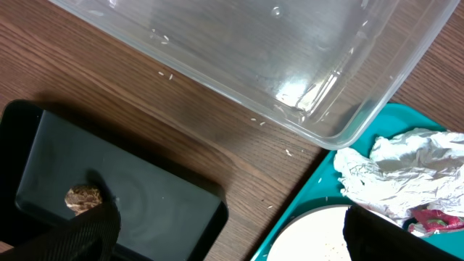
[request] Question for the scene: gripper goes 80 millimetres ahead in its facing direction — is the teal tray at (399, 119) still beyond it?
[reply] yes
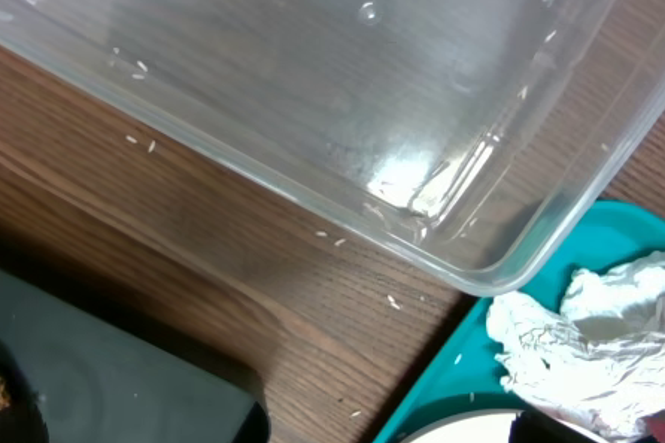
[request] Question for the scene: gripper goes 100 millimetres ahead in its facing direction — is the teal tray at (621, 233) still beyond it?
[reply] yes
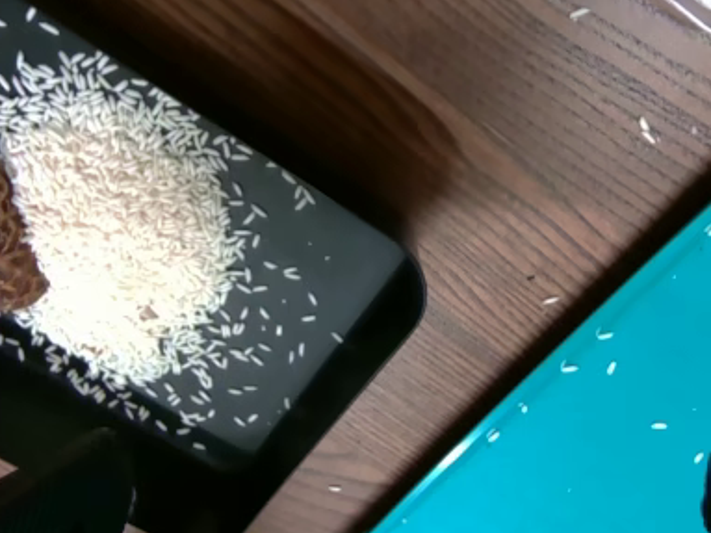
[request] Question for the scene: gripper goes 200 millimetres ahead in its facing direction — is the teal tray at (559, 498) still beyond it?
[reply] no
